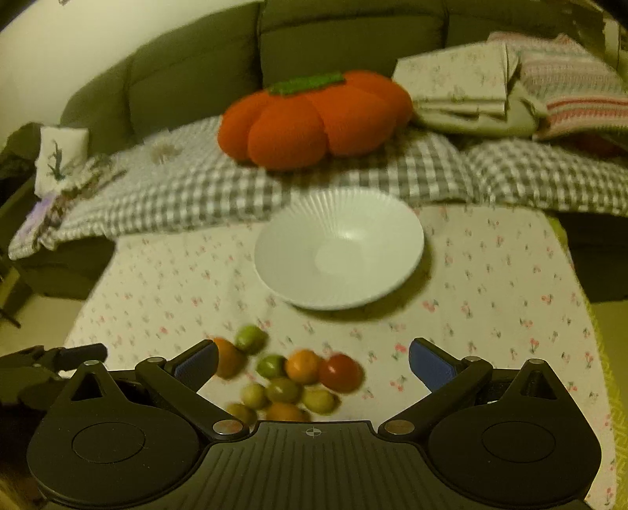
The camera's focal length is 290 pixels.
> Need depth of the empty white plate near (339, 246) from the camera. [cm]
approx. 39.6 cm
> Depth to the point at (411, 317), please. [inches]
approx. 12.0 in
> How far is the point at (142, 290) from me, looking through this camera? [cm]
approx. 42.3 cm
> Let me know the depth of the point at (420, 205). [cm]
approx. 39.9 cm
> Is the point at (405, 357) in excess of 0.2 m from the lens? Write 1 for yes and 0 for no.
1
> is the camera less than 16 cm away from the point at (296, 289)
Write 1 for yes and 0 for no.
0
